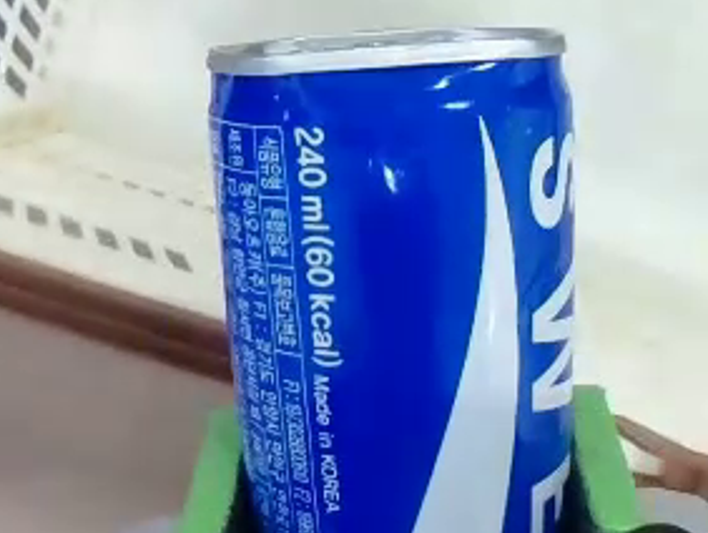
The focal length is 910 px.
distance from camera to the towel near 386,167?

The camera can't see the towel from here.

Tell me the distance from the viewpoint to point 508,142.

Its depth is about 107mm.

